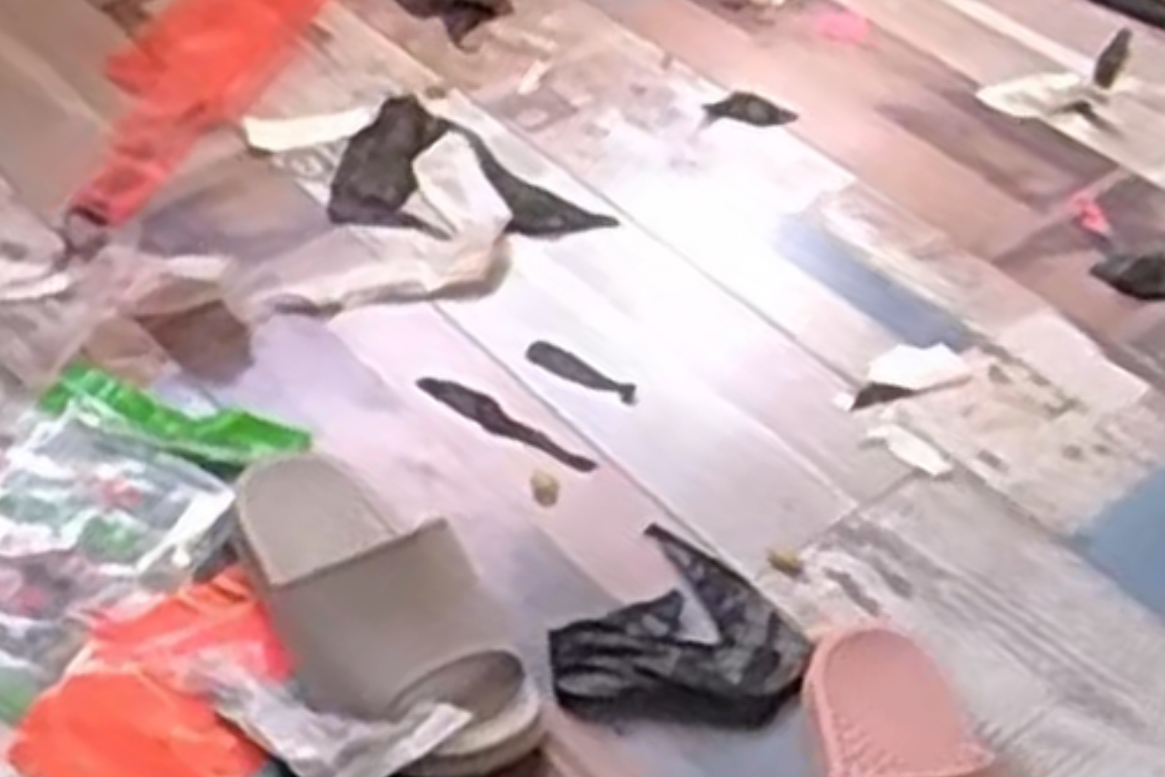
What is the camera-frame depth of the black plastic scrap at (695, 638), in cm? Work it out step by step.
Opposite edges: (546, 643), (812, 643)
Real size parallel to the image plane: about 15.0 cm
Size in pixels = 812 - 546 = 266 px
Focal length: about 1800 px
Distance = focal length * real size / size in pixels = 1800 * 15.0 / 266 = 101.5 cm
